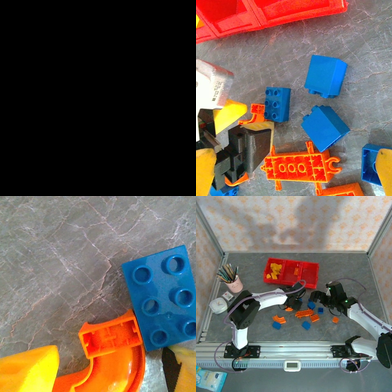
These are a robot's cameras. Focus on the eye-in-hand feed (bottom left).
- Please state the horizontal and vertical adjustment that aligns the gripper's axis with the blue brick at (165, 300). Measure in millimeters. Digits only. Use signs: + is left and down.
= [-28, -35]
